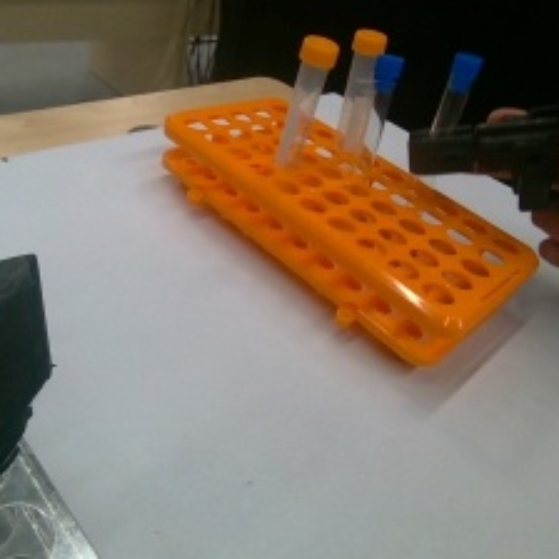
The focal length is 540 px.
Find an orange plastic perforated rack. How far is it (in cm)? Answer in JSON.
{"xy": [415, 265], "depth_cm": 29.9}
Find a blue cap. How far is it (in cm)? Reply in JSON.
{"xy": [462, 76], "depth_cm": 32.4}
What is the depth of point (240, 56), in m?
1.455
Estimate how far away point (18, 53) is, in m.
2.240
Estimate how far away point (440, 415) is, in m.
0.284
